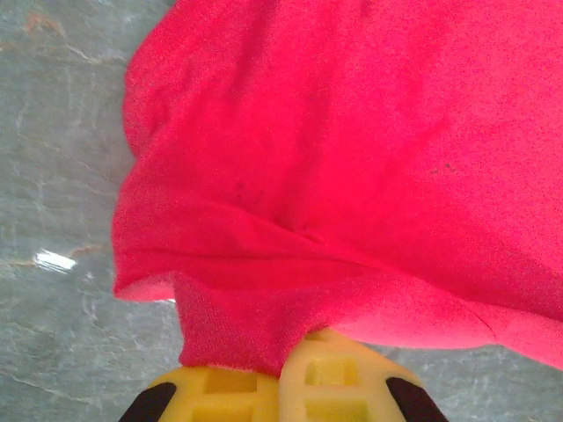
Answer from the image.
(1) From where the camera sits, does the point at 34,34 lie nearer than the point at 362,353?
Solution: no
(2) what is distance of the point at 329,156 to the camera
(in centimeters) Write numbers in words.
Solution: twenty-four centimetres
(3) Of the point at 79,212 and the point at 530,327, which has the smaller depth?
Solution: the point at 79,212
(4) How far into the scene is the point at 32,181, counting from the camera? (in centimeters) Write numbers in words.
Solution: twenty centimetres
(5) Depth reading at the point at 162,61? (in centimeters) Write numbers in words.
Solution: twenty centimetres
